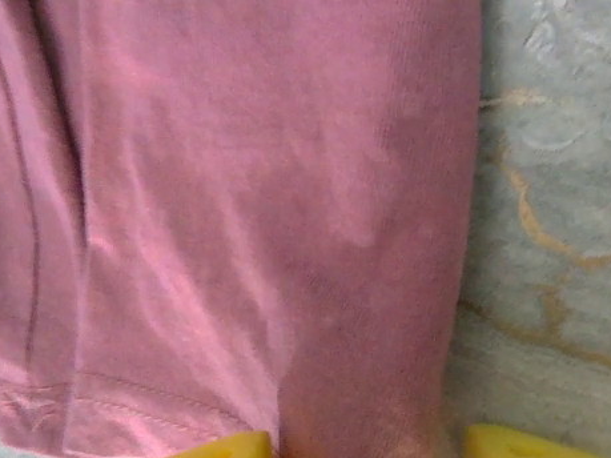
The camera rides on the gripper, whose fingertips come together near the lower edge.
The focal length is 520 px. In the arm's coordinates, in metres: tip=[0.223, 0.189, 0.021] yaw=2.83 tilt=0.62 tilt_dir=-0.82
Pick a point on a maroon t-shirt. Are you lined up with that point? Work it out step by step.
Maroon t-shirt: pixel (242, 176)
Where the gripper would land if lowered vertically: (369, 453)
Gap right in the image ≈ -0.028 m
Gap up in the image ≈ 0.050 m
Image right, in the arm's axes = (cos(yaw), sin(yaw)) = (cos(2.83), sin(2.83)) = (-0.952, 0.307)
Image up, in the arm's axes = (-sin(yaw), cos(yaw)) = (-0.307, -0.952)
Move = gap right · image right + gap up · image up = -0.028 · (-0.952, 0.307) + 0.050 · (-0.307, -0.952) = (0.011, -0.056) m
Goal = tip + move = (0.223, 0.189) + (0.011, -0.056) = (0.234, 0.133) m
Distance to move = √(0.011² + (-0.056)²) = 0.057 m
Lined up (within 0.02 m)? 0.057 ≥ 0.02, so no
